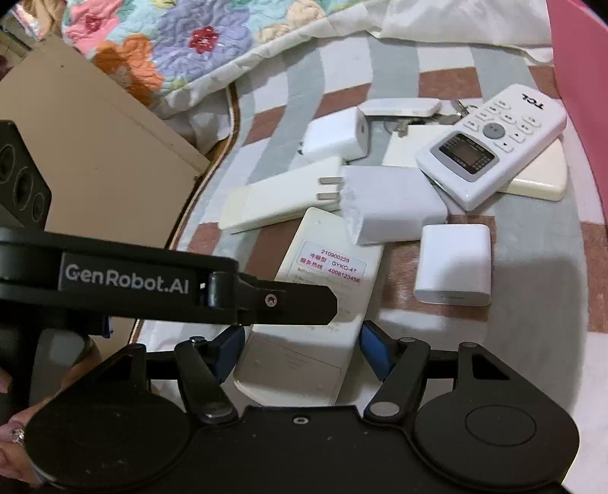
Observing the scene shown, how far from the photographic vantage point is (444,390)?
116 mm

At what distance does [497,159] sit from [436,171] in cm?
4.1

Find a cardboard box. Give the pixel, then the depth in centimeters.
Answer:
(95, 152), 29.1 centimeters

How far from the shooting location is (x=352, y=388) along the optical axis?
156 millimetres

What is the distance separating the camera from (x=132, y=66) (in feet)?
1.02

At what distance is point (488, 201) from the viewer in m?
0.15

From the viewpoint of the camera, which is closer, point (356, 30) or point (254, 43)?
point (356, 30)

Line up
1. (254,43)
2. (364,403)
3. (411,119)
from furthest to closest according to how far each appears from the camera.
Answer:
(254,43) > (411,119) > (364,403)

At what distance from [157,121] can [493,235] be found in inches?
17.80

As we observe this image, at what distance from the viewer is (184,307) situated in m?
0.07

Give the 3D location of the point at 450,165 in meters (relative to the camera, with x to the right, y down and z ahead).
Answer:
(0.091, -0.059, 0.147)

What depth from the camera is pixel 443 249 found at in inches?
5.53

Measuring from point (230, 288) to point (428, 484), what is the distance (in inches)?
2.56

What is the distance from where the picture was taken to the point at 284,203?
243 millimetres

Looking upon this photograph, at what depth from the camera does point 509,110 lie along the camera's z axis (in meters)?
0.13

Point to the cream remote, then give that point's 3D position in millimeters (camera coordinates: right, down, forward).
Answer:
(327, 266), at (15, 2, 160)

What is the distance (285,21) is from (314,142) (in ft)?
0.72

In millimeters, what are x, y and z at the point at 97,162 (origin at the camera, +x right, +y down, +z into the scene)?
(-277, -138, 296)

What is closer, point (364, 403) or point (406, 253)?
point (364, 403)
